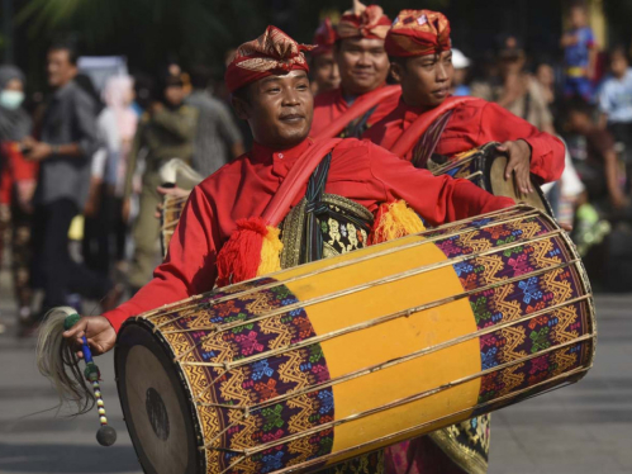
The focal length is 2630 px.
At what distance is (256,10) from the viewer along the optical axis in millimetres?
27132

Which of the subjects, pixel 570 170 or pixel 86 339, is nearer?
pixel 86 339

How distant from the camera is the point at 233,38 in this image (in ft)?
87.9

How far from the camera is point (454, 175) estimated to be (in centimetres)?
824

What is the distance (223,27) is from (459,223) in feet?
63.1

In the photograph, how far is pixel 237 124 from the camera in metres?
22.4

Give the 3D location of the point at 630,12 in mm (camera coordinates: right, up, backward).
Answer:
(3271, 2341, -27409)

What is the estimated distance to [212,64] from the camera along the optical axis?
1065 inches

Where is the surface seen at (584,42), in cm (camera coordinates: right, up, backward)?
(263, 191, -2581)

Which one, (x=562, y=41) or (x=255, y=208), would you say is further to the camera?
(x=562, y=41)

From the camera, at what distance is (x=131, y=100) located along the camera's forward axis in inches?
1033

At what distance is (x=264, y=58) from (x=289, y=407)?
1.29 m

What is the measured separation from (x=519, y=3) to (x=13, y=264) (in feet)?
42.1

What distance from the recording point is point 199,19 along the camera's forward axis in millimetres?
25980

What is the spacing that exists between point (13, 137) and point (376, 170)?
43.1ft

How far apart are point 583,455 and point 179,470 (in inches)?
193

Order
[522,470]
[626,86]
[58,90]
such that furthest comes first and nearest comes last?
[626,86], [58,90], [522,470]

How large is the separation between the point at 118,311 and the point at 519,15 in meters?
24.5

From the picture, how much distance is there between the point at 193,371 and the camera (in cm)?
619

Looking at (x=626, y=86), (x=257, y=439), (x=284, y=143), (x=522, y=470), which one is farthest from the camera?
(x=626, y=86)

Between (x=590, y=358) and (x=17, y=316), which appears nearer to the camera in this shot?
(x=590, y=358)

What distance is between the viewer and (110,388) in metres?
14.6

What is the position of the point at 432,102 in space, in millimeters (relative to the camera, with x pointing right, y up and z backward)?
(395, 457, -8926)
